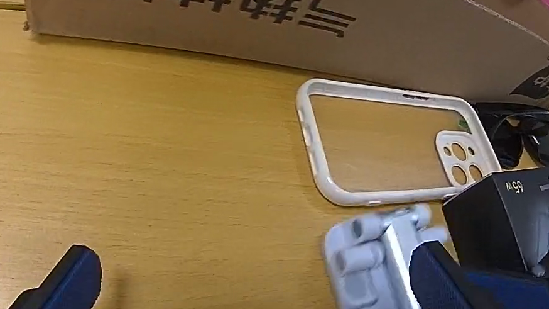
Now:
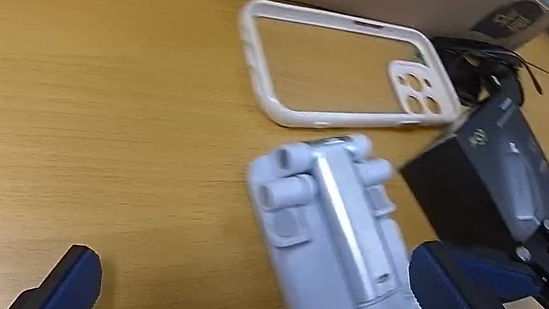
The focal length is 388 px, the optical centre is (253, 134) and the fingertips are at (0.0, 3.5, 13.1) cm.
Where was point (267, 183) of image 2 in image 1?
[342, 250]
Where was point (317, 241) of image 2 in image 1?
[382, 301]
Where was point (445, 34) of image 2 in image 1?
[487, 100]
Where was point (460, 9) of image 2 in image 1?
[501, 76]
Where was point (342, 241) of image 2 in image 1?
[404, 301]
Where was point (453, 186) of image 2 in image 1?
[486, 230]
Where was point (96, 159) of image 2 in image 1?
[157, 239]
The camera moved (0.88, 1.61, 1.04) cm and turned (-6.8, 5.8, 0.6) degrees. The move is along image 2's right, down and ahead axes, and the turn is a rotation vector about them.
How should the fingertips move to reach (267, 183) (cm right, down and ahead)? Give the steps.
Same point in image 1: (342, 250)
Lens distortion: too large to triangulate
Depth by eye ≈ 15.6 cm
Right of the camera = (x - centre x) * depth / focal length = (267 - 253) * 15.6 / 388 = 0.6 cm
Down from the camera = (y - centre y) * depth / focal length = (183 - 134) * 15.6 / 388 = 2.0 cm
From the fingertips = (right, down, depth) - fingertips = (0.6, 2.0, 15.6) - (0.0, 3.5, 13.1) = (0.6, -1.5, 2.5) cm
Would the fingertips close on that exact spot? no
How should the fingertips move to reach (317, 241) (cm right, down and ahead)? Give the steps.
Same point in image 1: (382, 301)
Lens distortion: too large to triangulate
Depth by eye ≈ 14.8 cm
Right of the camera = (x - centre x) * depth / focal length = (317 - 253) * 14.8 / 388 = 2.4 cm
Down from the camera = (y - centre y) * depth / focal length = (241 - 134) * 14.8 / 388 = 4.1 cm
From the fingertips = (right, down, depth) - fingertips = (2.4, 4.1, 14.8) - (0.0, 3.5, 13.1) = (2.4, 0.6, 1.7) cm
Would the fingertips close on that exact spot? maybe
